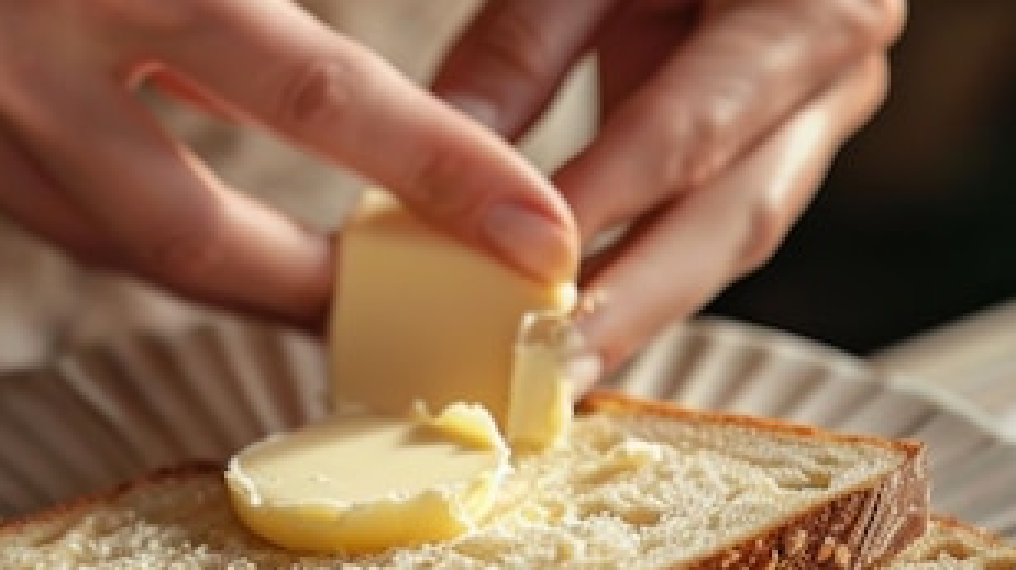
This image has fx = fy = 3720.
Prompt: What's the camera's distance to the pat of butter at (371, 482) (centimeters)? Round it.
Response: 54cm

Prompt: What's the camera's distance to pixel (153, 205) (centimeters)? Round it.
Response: 59cm

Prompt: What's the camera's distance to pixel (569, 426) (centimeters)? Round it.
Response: 57cm

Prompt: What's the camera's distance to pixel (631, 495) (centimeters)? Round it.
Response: 55cm

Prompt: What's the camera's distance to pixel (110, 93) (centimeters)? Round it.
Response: 58cm

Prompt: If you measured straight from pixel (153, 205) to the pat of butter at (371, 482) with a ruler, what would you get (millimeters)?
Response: 71mm

